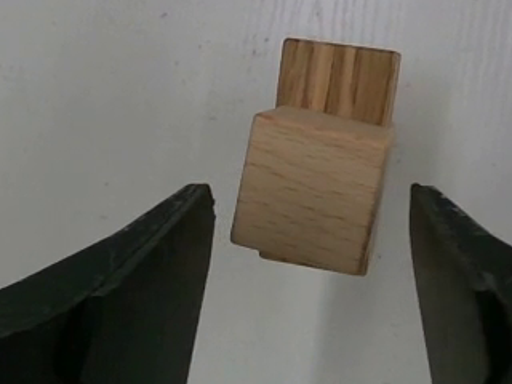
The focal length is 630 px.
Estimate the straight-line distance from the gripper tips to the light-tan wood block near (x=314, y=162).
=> Approximately 2.2 centimetres.
